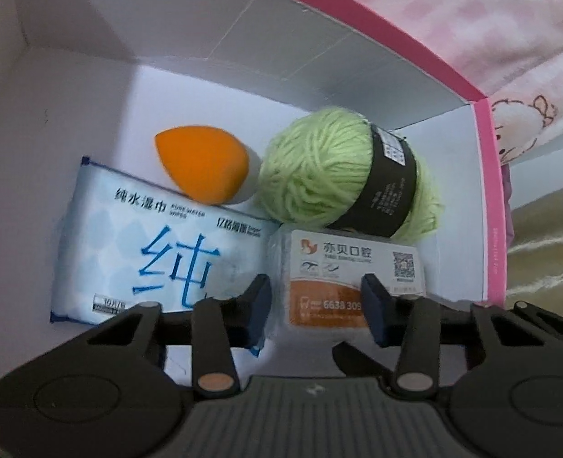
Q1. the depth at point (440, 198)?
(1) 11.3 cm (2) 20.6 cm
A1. 2

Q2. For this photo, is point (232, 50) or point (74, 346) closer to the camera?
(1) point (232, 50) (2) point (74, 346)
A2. 2

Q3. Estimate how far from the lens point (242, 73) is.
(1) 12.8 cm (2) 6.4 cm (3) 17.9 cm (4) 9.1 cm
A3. 3

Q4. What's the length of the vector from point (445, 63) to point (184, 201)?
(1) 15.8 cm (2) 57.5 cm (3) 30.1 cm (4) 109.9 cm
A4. 1

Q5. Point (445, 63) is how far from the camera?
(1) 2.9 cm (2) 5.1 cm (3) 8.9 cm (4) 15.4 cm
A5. 4

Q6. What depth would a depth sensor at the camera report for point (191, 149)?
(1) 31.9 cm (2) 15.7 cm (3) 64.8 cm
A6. 2

